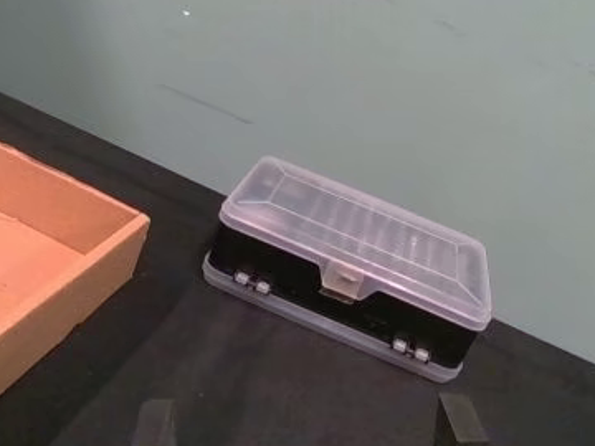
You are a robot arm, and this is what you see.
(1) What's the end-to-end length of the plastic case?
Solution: 15.2 centimeters.
